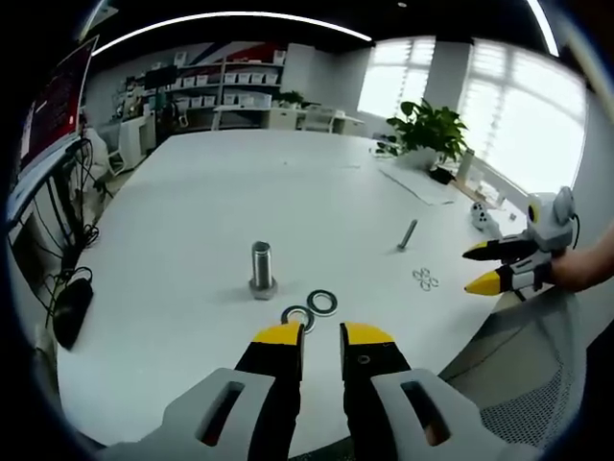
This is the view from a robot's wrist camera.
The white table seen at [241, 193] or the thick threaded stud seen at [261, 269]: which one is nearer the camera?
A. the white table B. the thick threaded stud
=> B
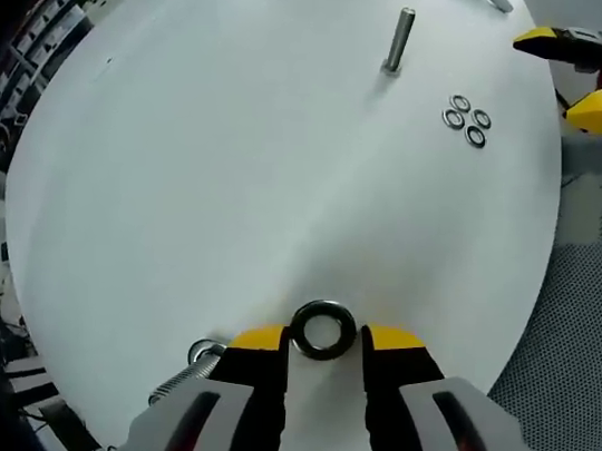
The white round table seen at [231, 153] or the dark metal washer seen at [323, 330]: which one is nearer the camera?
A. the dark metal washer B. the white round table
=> A
